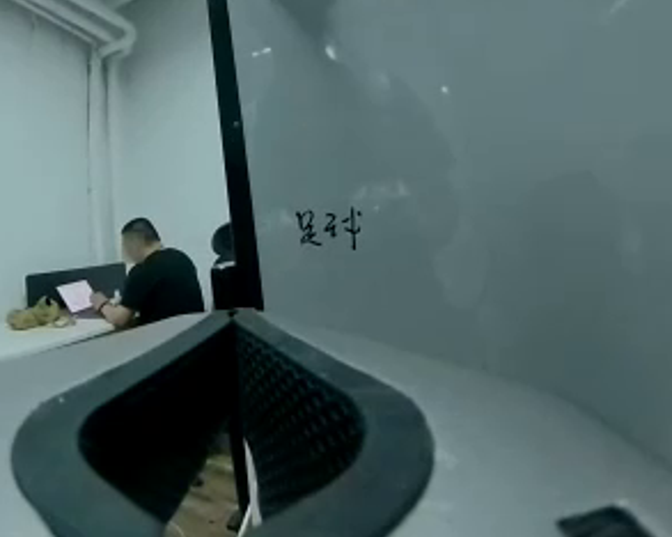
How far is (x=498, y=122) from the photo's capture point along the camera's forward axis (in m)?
0.227

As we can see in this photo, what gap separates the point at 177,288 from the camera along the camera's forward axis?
1567mm

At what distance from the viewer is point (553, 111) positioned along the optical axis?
21.9 cm

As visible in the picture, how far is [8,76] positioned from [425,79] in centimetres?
259.2

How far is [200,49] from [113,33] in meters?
0.771

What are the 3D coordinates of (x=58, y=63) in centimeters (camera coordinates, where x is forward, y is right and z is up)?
(166.1, -198.8, 140.2)

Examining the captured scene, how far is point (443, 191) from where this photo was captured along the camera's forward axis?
241 mm

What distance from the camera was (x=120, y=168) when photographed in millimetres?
2269

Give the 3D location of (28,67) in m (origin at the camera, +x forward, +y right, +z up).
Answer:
(1.444, -2.041, 1.243)

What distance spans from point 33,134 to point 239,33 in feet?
7.826

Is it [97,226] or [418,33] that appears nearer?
[418,33]

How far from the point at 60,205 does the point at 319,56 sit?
246.0 cm

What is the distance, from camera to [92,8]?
60.87 inches

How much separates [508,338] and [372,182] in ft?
0.474

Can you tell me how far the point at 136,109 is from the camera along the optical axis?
2183 millimetres

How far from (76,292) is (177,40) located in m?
2.023

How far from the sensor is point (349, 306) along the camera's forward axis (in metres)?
0.266

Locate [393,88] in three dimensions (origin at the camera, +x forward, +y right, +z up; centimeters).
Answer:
(23.2, 4.7, 12.5)

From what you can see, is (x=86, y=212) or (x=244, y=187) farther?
(x=86, y=212)

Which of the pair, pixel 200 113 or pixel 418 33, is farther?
pixel 200 113

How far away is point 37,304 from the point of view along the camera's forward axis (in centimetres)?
155.0
